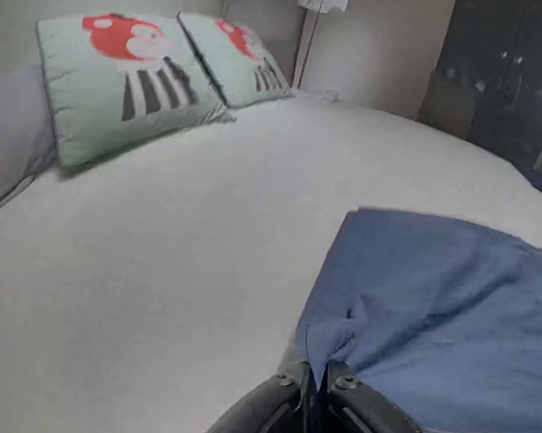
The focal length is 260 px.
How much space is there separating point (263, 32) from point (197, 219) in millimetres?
2035

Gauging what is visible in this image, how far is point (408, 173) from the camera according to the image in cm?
46.1

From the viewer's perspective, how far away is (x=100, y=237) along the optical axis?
25.3cm

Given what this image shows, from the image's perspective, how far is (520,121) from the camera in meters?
1.794

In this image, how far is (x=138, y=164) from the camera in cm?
40.0

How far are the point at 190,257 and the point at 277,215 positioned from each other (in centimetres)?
10.9

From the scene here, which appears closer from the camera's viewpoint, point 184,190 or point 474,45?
point 184,190

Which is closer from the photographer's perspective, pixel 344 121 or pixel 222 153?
pixel 222 153

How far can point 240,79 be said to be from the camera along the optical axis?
30.50 inches

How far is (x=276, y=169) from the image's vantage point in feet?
1.342

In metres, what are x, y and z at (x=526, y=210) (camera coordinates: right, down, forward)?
(0.596, -0.042, 0.427)

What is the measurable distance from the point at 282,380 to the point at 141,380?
0.379 ft

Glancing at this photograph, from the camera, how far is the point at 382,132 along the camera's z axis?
733 mm

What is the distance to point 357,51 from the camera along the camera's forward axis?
2193mm

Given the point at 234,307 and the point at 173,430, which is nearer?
the point at 173,430

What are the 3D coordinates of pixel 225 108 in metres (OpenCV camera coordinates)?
(-0.117, -0.261, 0.616)

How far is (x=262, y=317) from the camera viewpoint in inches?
7.41

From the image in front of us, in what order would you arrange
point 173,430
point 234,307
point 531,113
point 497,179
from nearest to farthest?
1. point 173,430
2. point 234,307
3. point 497,179
4. point 531,113

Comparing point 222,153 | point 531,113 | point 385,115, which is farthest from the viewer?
point 531,113

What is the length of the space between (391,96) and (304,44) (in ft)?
3.293

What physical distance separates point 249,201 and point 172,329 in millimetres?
185

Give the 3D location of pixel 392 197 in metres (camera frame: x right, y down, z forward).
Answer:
(0.178, -0.032, 0.366)

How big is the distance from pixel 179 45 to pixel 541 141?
10.778ft
